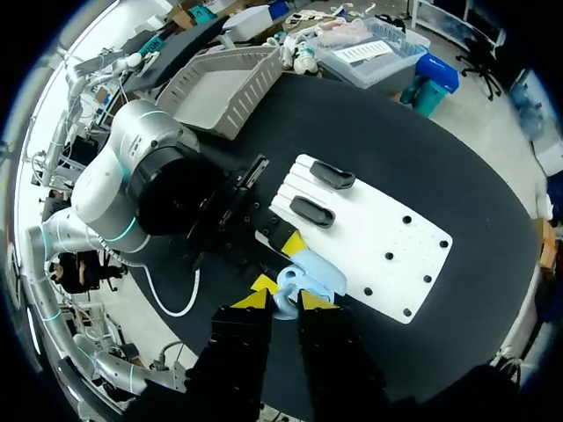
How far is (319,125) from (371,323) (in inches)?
13.72

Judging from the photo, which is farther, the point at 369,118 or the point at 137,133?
the point at 369,118

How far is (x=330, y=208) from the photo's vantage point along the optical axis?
27.2cm

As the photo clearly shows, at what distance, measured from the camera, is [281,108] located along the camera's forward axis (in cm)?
32.7

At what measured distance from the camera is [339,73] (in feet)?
1.40

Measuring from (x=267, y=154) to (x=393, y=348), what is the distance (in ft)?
1.36

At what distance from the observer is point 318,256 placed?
131mm

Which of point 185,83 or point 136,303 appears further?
point 136,303

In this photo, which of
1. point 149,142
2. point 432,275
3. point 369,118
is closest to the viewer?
point 149,142

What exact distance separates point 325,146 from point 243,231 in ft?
0.71

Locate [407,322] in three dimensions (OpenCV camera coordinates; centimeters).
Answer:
(19.5, 16.3, 21.6)

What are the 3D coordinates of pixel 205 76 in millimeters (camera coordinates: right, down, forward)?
(-260, -468, 426)

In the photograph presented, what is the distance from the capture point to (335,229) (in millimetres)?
267

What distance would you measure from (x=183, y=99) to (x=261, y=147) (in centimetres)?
39.1

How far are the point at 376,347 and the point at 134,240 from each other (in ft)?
1.47

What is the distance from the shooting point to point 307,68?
539mm

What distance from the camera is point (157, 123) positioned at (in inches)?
6.24

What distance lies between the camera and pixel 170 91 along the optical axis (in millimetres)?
382

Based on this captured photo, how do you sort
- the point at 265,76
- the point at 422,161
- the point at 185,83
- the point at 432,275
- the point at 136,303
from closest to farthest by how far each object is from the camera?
the point at 432,275 → the point at 422,161 → the point at 265,76 → the point at 185,83 → the point at 136,303

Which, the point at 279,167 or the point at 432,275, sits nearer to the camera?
the point at 432,275

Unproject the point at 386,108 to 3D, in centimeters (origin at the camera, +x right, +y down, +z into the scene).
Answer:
(19.1, -21.2, 26.5)

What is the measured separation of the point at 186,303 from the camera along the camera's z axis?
1.142ft

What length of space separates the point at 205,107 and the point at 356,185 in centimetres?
42.8
